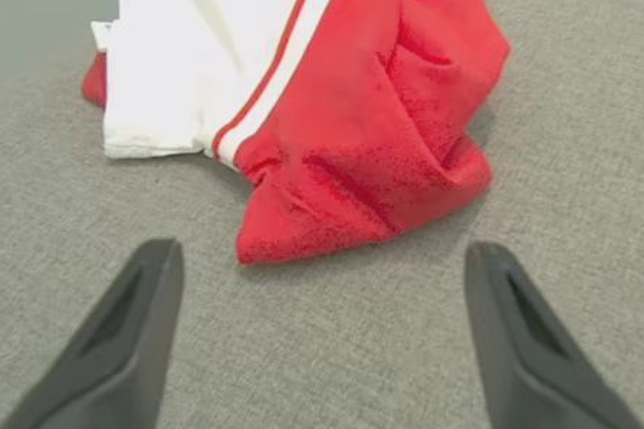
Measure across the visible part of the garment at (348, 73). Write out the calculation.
Real span ≈ 15.0 cm
Edges: (104, 129), (503, 38)
Span in pixels = √((503 - 104)² + (129 - 38)²) = 409 px
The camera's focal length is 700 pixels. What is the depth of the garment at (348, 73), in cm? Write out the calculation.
Depth = focal length · real span / span in pixels = 700 · 15.0 / 409 = 25.7 cm
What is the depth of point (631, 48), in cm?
31.7
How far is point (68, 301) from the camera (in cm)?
22.3
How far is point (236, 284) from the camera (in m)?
0.223
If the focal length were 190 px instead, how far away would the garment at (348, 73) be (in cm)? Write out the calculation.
Depth = focal length · real span / span in pixels = 190 · 15.0 / 409 = 7.0 cm
